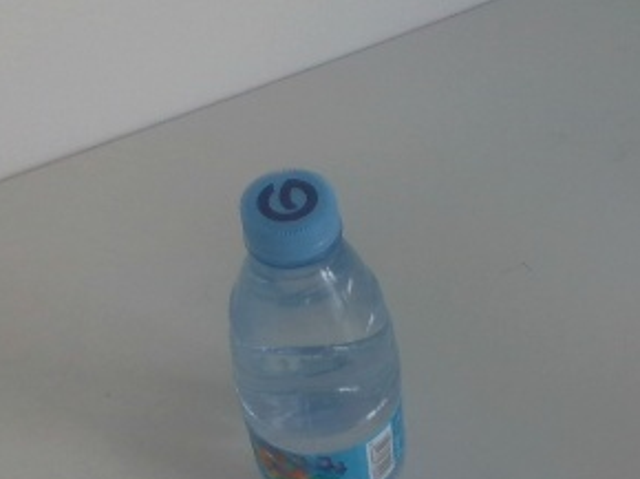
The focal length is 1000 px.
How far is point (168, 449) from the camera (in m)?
0.467
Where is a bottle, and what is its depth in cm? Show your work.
Position in the image: (318, 356)
Opposite edges: (232, 349), (391, 326)
Size in pixels = √((391 − 232)² + (349 − 326)²) = 161 px
Actual size ≈ 6.2 cm
Depth = focal length × actual size ÷ size in pixels = 1000 × 6.2 ÷ 161 = 38.5 cm
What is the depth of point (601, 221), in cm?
54.7
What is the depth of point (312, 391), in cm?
37.0
